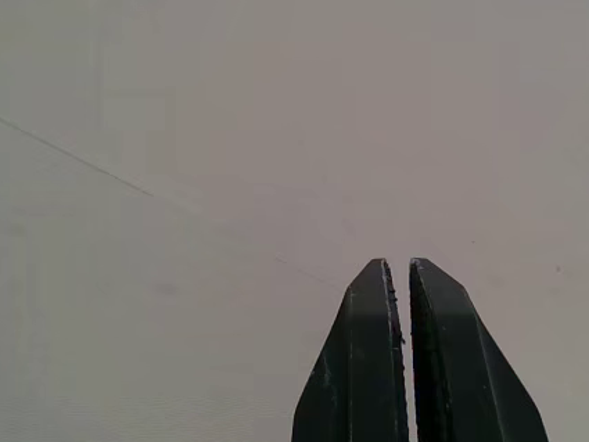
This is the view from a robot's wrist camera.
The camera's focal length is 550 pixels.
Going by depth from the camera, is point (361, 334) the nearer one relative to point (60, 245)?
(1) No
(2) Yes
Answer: 2
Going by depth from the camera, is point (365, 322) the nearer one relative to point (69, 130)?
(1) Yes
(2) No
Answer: 1
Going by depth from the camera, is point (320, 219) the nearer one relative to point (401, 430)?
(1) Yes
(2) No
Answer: 2
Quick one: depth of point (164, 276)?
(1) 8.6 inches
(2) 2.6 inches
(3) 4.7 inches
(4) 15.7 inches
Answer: 1
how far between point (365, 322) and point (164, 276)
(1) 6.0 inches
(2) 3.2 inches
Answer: 1
